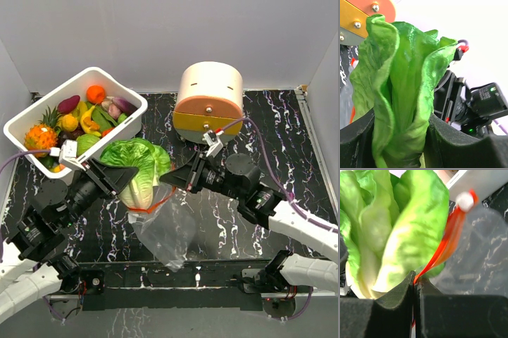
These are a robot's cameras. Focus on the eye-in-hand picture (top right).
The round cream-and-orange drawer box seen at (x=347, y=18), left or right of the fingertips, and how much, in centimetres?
The side-to-side move that centers the gripper on the round cream-and-orange drawer box seen at (x=347, y=18) is 15.5 cm to the left.

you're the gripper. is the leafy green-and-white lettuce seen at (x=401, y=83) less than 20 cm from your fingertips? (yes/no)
Yes.

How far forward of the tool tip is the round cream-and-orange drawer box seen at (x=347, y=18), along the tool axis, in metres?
Ignoring sideways offset, the round cream-and-orange drawer box seen at (x=347, y=18) is ahead of the fingertips along the gripper's axis by 0.337 m.

